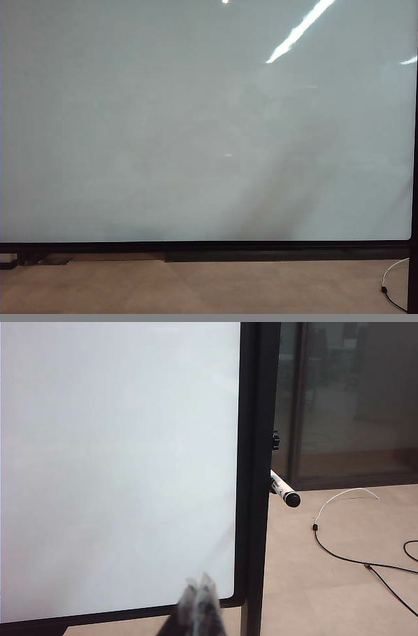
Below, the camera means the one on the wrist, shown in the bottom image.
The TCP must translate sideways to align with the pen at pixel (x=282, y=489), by 6 cm right.
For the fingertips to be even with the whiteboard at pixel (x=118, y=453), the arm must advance 23 cm.
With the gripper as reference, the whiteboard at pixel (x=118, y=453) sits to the left.
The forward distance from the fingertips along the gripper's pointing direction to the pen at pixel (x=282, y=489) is 21 cm.
